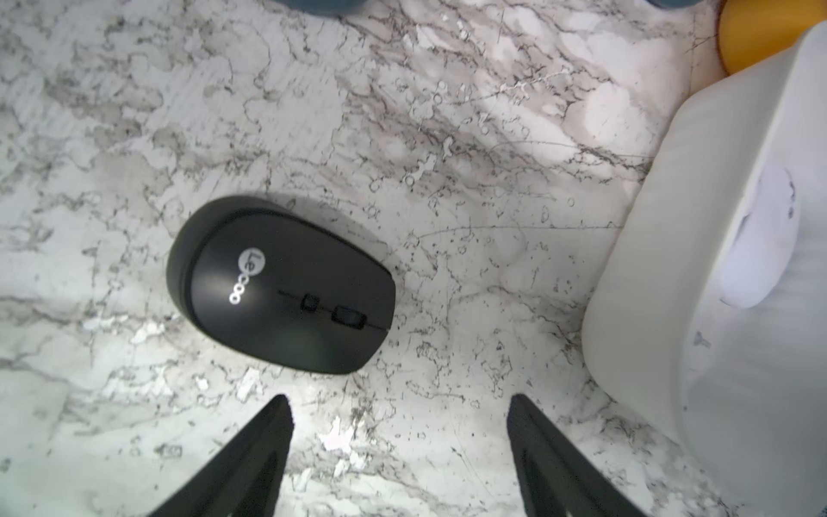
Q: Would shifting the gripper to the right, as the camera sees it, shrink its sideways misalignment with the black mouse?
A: no
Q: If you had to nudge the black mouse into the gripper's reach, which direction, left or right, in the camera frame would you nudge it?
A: right
